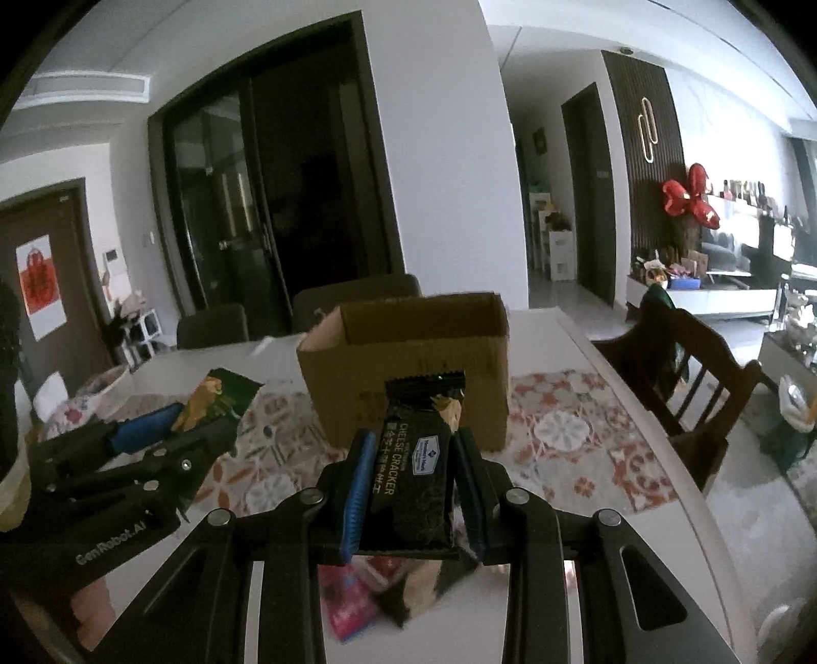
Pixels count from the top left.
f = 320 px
**Planning a pinch grasp on the dark cheese cracker packet: how wide is it?
[A] 1.0 inches
[B] 1.9 inches**
A

**From the camera, how far is the dark cheese cracker packet?
[A] 4.0 inches
[B] 7.7 inches**
A

